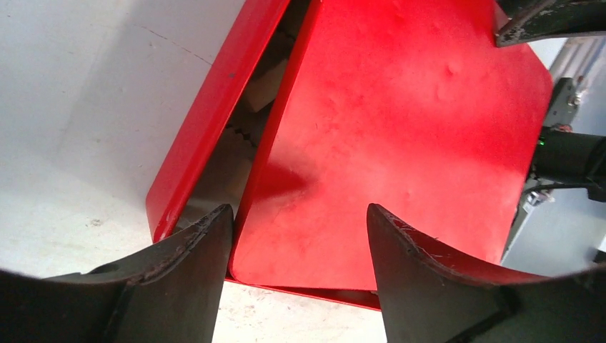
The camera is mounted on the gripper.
Can you measure the spot at (522, 126) to the lid at (400, 128)? about 138 millimetres
Can you measure the spot at (451, 281) to the spot at (444, 224)? about 168 millimetres
Can you measure the spot at (249, 194) to the spot at (394, 196)? about 92 millimetres
Camera-to-lid at (400, 128) range? about 176 millimetres
I'd like the distance from the camera to the spot at (249, 194). about 140 millimetres
If I'm looking through this camera, how far away is the spot at (394, 196)? about 185 millimetres
How far away from the viewer does the spot at (422, 21) sit? about 166 millimetres
